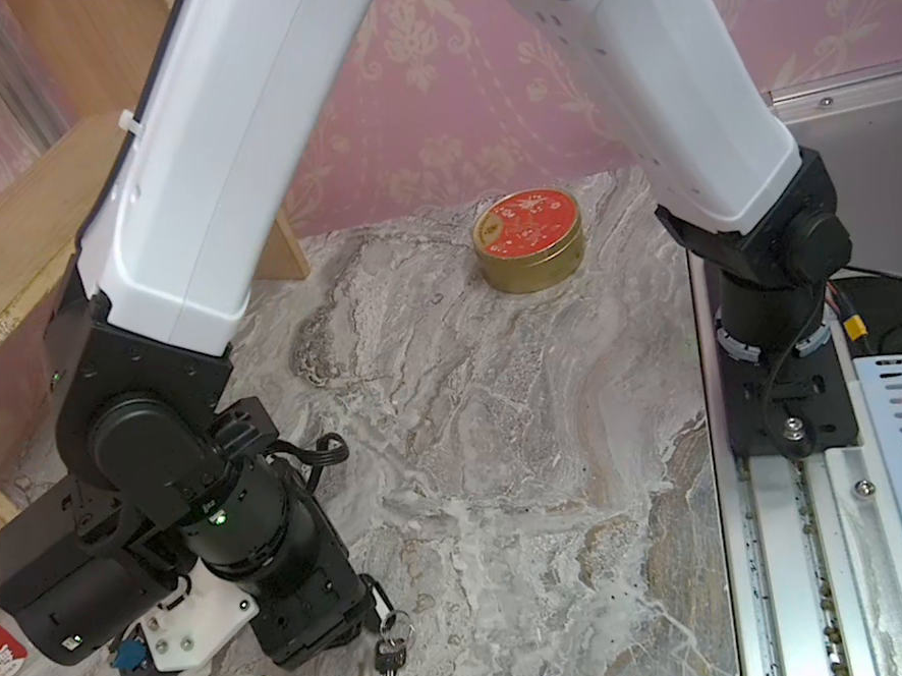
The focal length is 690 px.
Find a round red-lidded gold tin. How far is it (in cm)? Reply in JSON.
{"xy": [533, 225], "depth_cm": 63.3}
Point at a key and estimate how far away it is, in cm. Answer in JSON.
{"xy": [391, 650], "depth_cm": 44.7}
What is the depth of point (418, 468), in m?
0.55
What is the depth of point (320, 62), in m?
0.24
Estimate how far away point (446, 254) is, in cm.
71.5
